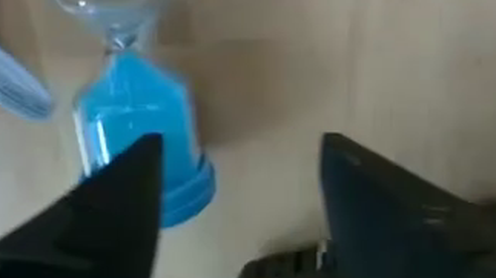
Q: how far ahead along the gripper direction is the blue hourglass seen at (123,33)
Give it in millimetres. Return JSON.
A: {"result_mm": 26}
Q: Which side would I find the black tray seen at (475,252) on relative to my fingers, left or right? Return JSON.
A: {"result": "right"}
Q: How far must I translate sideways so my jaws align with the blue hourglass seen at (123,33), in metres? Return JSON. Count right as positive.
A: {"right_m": -0.030}
